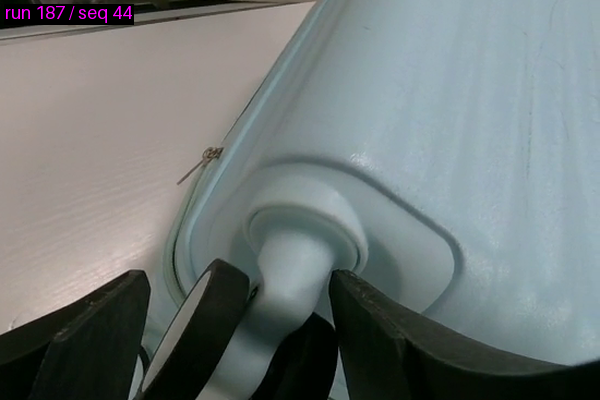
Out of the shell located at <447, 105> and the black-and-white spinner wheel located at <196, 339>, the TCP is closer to the black-and-white spinner wheel.
